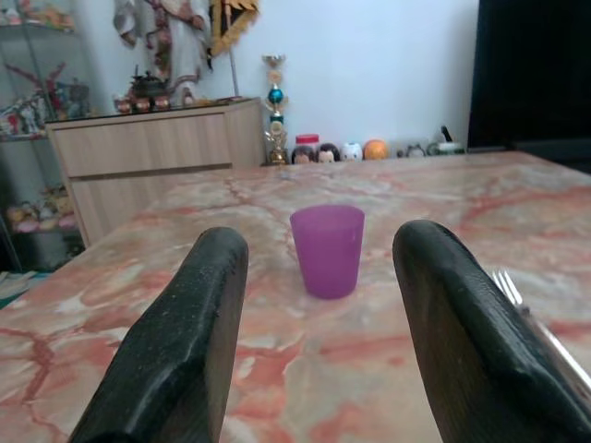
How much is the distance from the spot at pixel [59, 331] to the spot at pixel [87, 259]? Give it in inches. 7.3 in
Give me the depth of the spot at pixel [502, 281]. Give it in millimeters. 381 mm
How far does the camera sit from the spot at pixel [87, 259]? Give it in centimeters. 53.4 cm
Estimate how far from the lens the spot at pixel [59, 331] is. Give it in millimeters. 370 mm
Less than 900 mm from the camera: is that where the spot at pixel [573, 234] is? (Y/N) Y
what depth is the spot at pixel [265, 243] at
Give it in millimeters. 533 mm
